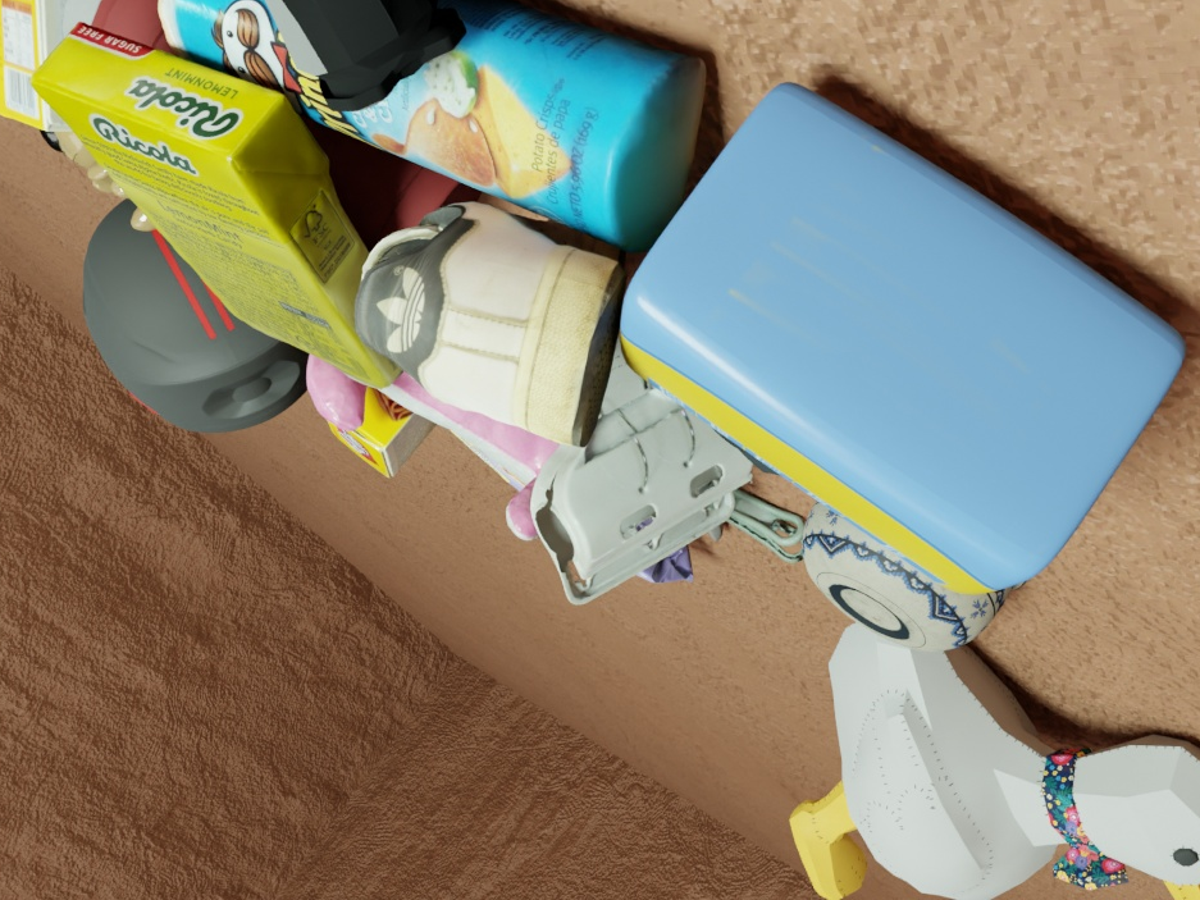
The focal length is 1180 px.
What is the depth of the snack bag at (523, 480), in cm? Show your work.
Edge pixels: (446, 425), (655, 583)
Physical size: about 19.6 cm
Apparent size = sqrt((655 - 446)^2 + (583 - 425)^2) = 262 px
Depth = focal length * physical size / apparent size = 1180 * 19.6 / 262 = 88.3 cm
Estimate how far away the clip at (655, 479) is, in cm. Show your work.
Edge pixels: (708, 425), (566, 598)
Physical size: about 12.2 cm
Apparent size = sqrt((708 - 566)^2 + (598 - 425)^2) = 224 px
Depth = focal length * physical size / apparent size = 1180 * 12.2 / 224 = 64.3 cm
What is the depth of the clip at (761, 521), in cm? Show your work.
Edge pixels: (727, 519), (802, 554)
Physical size: about 5.3 cm
Apparent size = sqrt((802 - 727)^2 + (554 - 519)^2) = 83 px
Depth = focal length * physical size / apparent size = 1180 * 5.3 / 83 = 75.3 cm
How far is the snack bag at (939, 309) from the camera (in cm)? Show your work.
Edge pixels: (686, 198), (1110, 480)
Physical size: about 19.4 cm
Apparent size = sqrt((1110 - 686)^2 + (480 - 198)^2) = 509 px
Depth = focal length * physical size / apparent size = 1180 * 19.4 / 509 = 45.0 cm
